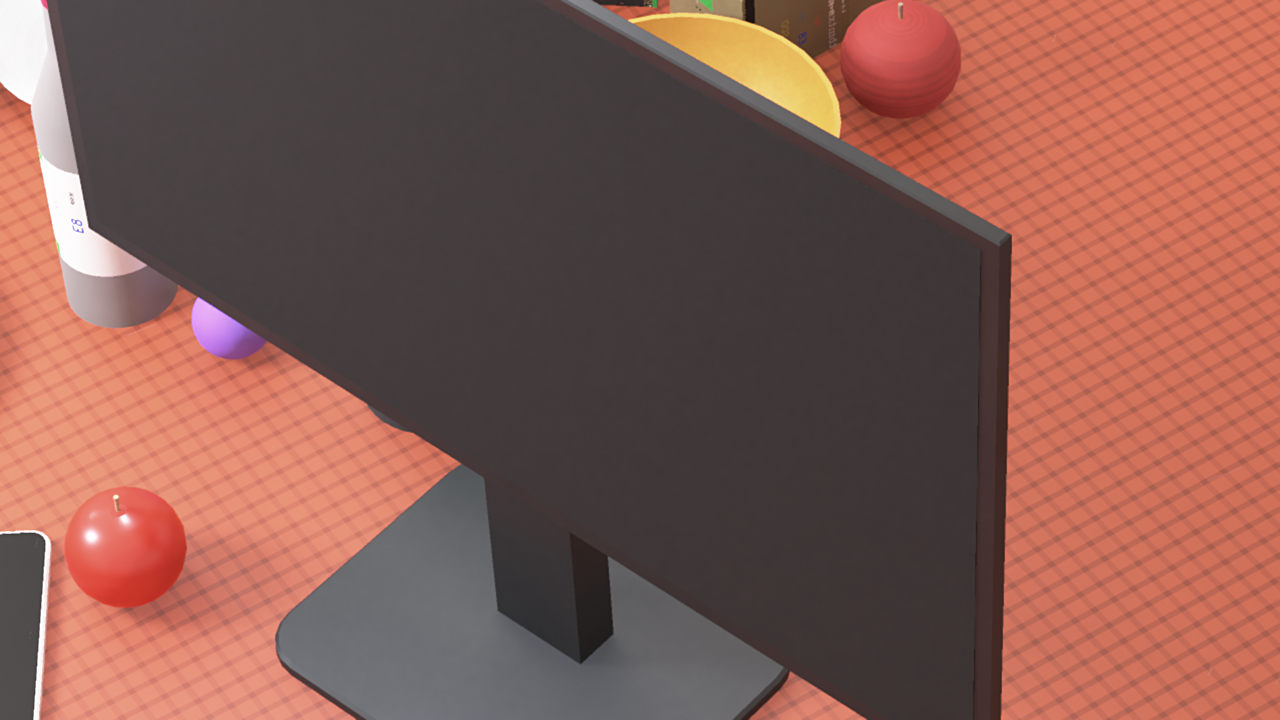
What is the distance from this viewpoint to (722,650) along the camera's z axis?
2.281 metres

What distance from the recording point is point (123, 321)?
2457mm

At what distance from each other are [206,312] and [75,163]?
0.355ft

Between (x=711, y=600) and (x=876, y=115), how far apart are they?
49.2cm

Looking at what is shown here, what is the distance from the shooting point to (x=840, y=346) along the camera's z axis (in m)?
1.928

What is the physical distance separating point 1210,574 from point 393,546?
411 mm

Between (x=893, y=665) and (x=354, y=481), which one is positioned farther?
(x=354, y=481)

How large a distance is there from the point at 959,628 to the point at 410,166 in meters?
0.326

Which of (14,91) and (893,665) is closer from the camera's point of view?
(893,665)

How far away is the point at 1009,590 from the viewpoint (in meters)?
2.312

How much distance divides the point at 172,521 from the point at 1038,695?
439 mm

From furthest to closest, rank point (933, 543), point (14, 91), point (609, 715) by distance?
point (14, 91)
point (609, 715)
point (933, 543)

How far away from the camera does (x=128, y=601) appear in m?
2.305

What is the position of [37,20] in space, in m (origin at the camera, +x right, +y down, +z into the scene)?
(-0.341, -0.192, 2.613)

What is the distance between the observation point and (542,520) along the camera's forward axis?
2.216 m

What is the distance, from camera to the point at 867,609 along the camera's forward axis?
80.34 inches

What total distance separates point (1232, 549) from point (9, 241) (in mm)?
685

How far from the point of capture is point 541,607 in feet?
7.449

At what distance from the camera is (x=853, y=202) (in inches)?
73.13

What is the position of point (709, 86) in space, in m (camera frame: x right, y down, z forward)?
(0.028, -0.111, 1.879)

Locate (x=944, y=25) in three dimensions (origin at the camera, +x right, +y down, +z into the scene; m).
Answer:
(0.166, -0.182, 2.515)

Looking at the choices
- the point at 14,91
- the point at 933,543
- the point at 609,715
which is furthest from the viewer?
the point at 14,91

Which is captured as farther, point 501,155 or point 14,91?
point 14,91
